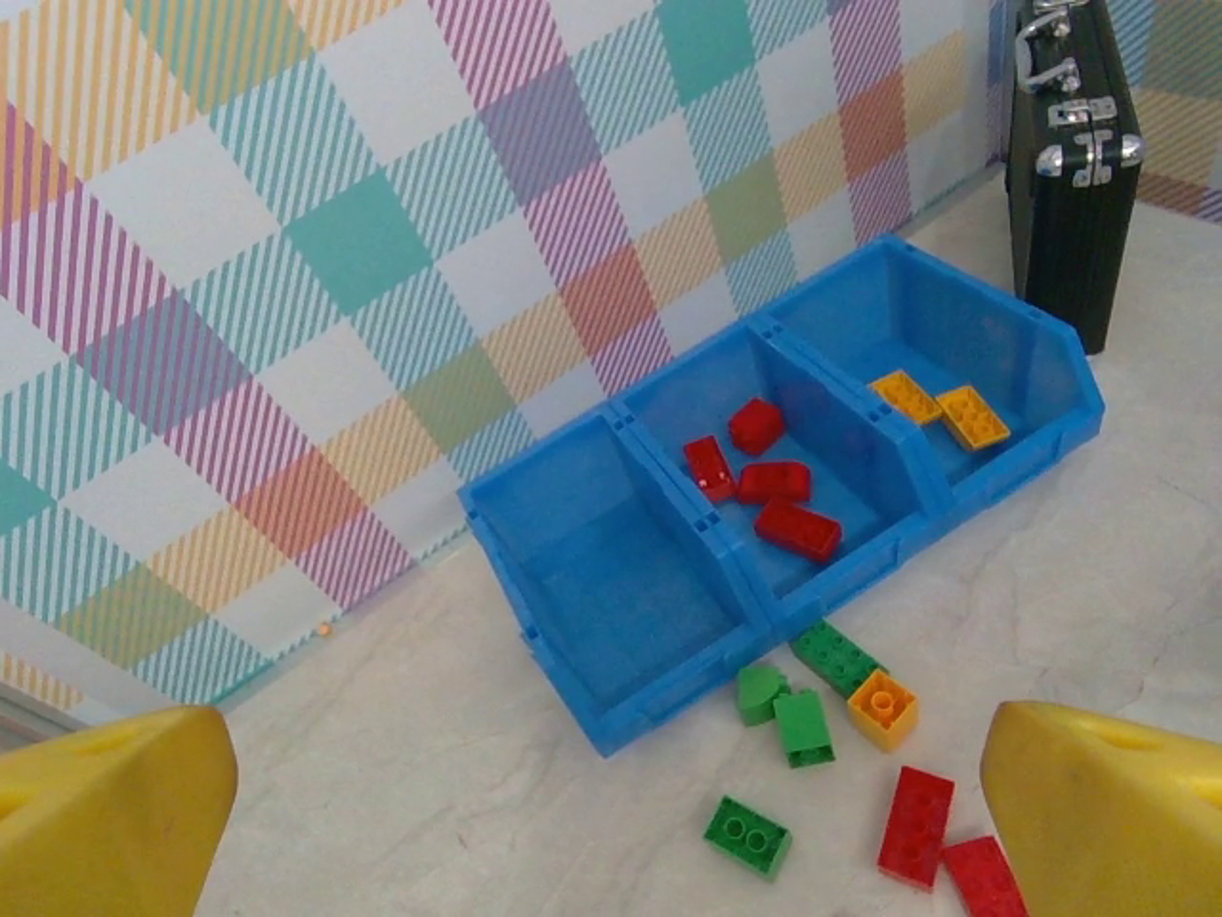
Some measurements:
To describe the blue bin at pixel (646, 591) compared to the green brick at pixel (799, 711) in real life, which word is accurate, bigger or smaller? bigger
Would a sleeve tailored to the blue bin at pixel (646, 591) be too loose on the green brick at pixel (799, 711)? yes
